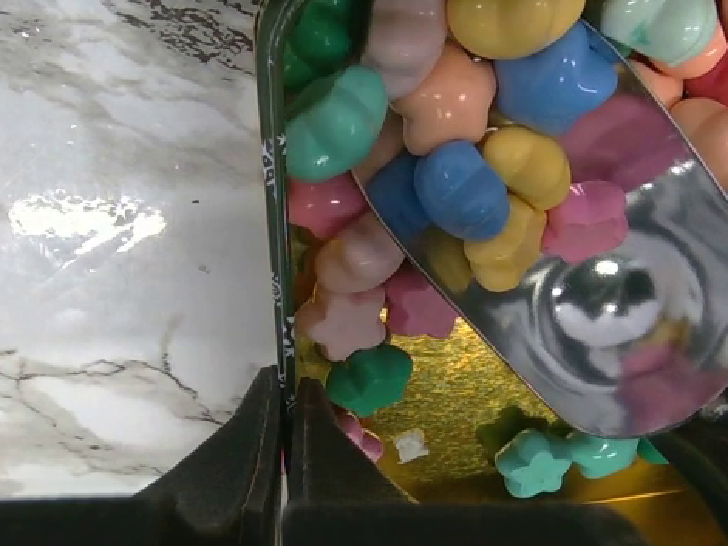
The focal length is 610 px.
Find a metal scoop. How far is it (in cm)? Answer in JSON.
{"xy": [628, 339], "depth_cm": 15.0}
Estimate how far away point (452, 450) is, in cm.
19.7
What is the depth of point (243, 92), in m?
0.14
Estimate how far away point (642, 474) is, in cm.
21.0
